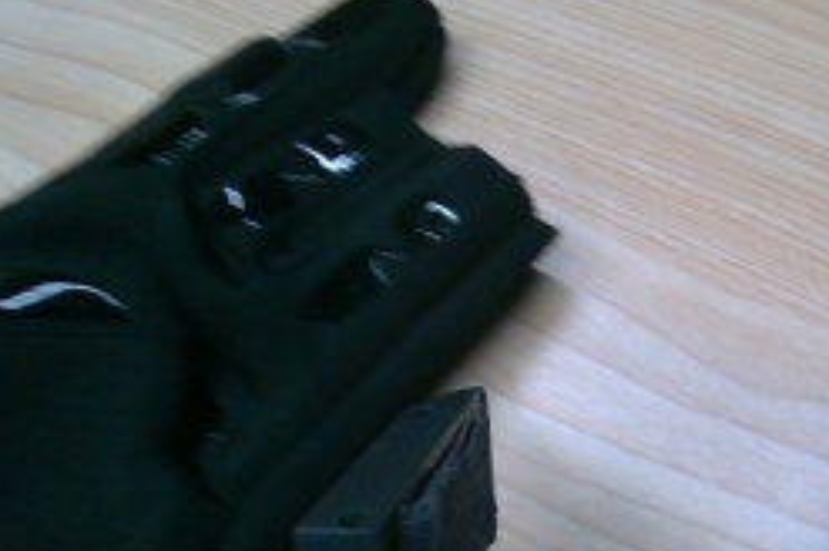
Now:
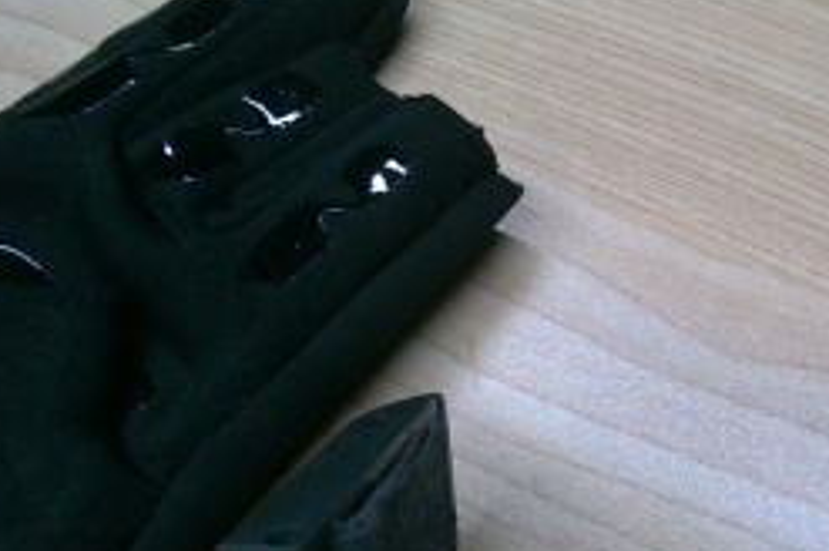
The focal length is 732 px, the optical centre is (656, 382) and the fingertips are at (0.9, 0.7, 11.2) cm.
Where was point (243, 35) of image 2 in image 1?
[299, 86]
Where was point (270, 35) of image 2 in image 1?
[323, 86]
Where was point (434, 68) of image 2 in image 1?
[472, 112]
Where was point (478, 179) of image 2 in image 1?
[517, 223]
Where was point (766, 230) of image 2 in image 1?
[785, 268]
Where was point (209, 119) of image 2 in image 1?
[271, 166]
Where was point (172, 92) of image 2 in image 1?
[237, 142]
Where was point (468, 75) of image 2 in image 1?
[504, 119]
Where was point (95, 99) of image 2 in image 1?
[165, 148]
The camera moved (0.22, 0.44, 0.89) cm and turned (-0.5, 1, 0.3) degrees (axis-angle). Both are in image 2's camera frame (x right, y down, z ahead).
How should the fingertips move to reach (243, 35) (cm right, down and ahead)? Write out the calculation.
Same point in image 1: (299, 86)
Lens distortion: small
With the camera's turn undone = (299, 86) rotated by (0.5, -1, -0.3) degrees = (280, 78)
Shift in y = 78 - 35 = 43 px
Pixels from centre = 78 - 382 = -304 px
Depth = (focal length × move down - pixels from centre × move ahead) / shift = (732 × 0.44 - (-304) × 0.89) / 43 = (322.08 - (-270.56)) / 43 = 592.64 / 43 = 13.8 cm
Right of the camera = (x - centre x) × depth / focal length = (243 - 656) × 13.8 / 732 = -7.8 cm
Down from the camera = (y - centre y) × depth / focal length = (35 - 382) × 13.8 / 732 = -6.5 cm
Offset = (right, down, depth) - fingertips = (-7.8, -6.5, 13.8) - (0.9, 0.7, 11.2) = (-8.7, -7.2, 2.6) cm
Would closing now pinch that exact spot? no
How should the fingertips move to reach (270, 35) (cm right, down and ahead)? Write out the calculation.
Same point in image 1: (323, 86)
Lens distortion: small
With the camera's turn undone = (323, 86) rotated by (0.5, -1, -0.3) degrees = (305, 78)
Shift in y = 78 - 35 = 43 px
Pixels from centre = 78 - 382 = -304 px
Depth = (focal length × move down - pixels from centre × move ahead) / shift = (732 × 0.44 - (-304) × 0.89) / 43 = (322.08 - (-270.56)) / 43 = 592.64 / 43 = 13.8 cm
Right of the camera = (x - centre x) × depth / focal length = (270 - 656) × 13.8 / 732 = -7.3 cm
Down from the camera = (y - centre y) × depth / focal length = (35 - 382) × 13.8 / 732 = -6.5 cm
Offset = (right, down, depth) - fingertips = (-7.3, -6.5, 13.8) - (0.9, 0.7, 11.2) = (-8.2, -7.2, 2.6) cm
Would closing now pinch that exact spot? no
